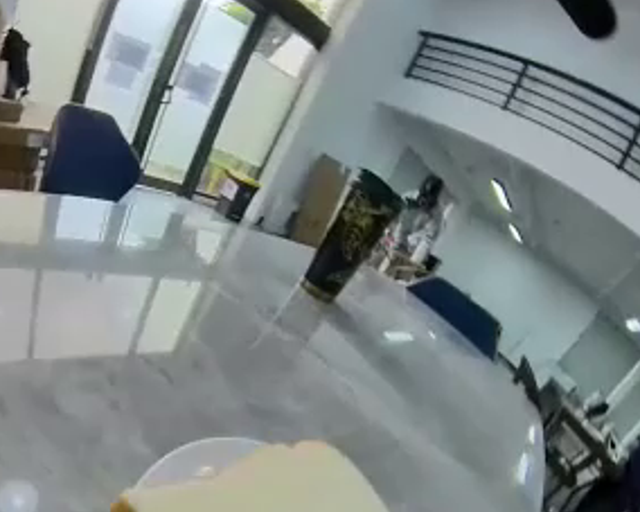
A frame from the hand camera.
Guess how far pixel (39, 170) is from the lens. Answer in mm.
1826 millimeters
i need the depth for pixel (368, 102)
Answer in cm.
489.4 centimeters
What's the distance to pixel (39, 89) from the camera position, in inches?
99.9 inches
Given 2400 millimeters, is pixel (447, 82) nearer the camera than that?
nope
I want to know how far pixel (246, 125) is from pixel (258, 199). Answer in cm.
94.3 centimeters
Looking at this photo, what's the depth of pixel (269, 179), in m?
4.513 meters
